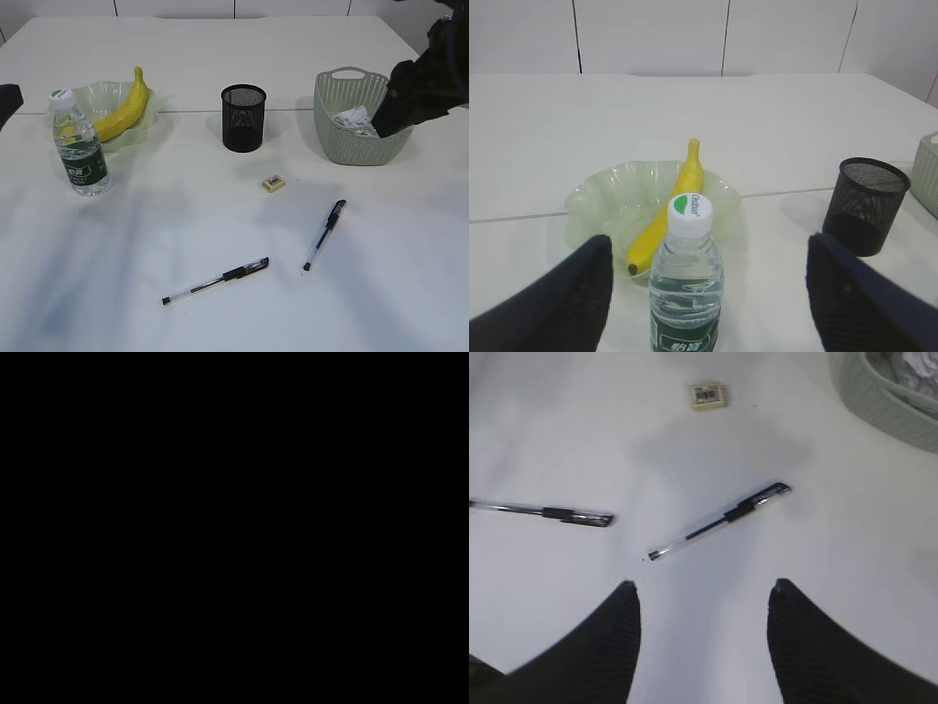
How far does the camera sit from the bottle at (686, 293)?
(1) 49.6 cm
(2) 7.6 cm
(3) 26.6 cm
(4) 14.2 cm
(3)
How far back from the lens is point (738, 232)?
(1) 28.1 cm
(2) 49.4 cm
(2)
Let me know whether point (630, 24) is farther from the camera than 210 cm.
(1) Yes
(2) No
(2)
